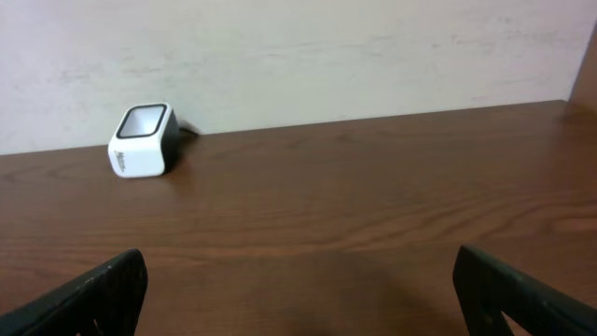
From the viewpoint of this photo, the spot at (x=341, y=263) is 30.3 cm away.
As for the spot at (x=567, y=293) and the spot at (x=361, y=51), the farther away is the spot at (x=361, y=51).
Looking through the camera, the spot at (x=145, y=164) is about 47.3 cm away.
